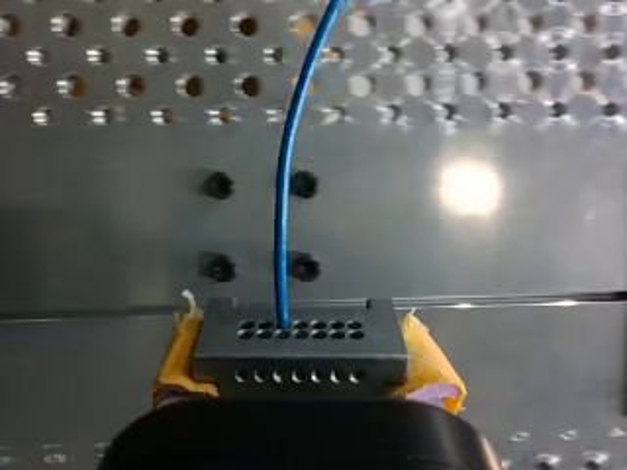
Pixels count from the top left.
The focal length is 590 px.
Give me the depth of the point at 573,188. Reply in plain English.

The z-distance from the camera to the point at 573,188 is 222 millimetres.

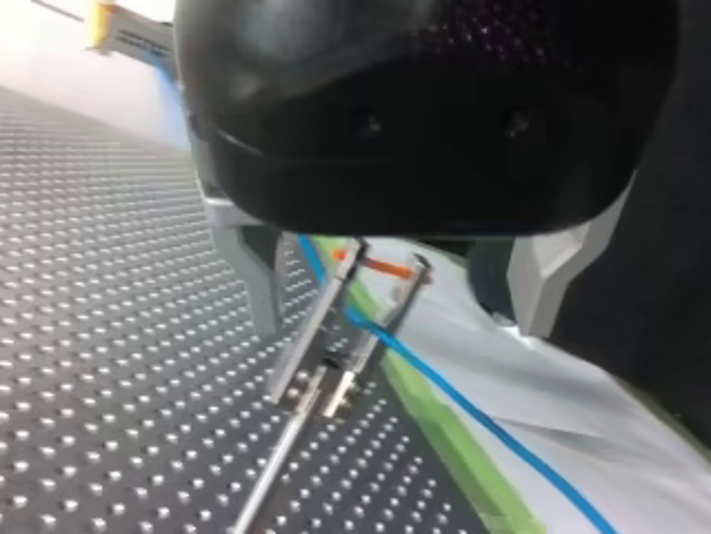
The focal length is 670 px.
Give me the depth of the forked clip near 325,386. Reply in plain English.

The z-distance from the camera to the forked clip near 325,386 is 224 millimetres.

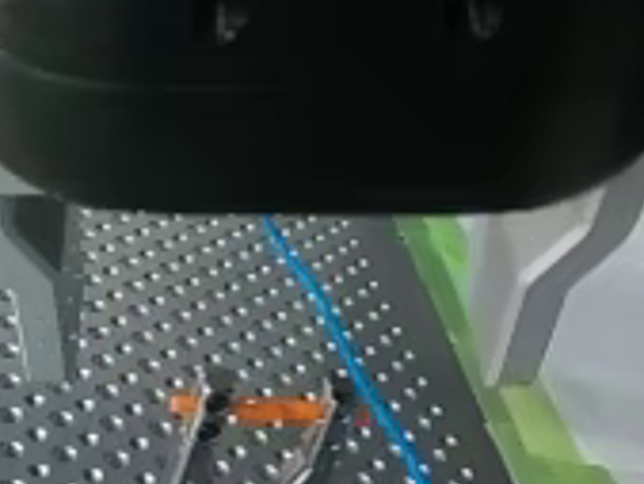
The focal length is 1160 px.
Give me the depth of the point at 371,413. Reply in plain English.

The z-distance from the camera to the point at 371,413 is 503 millimetres.

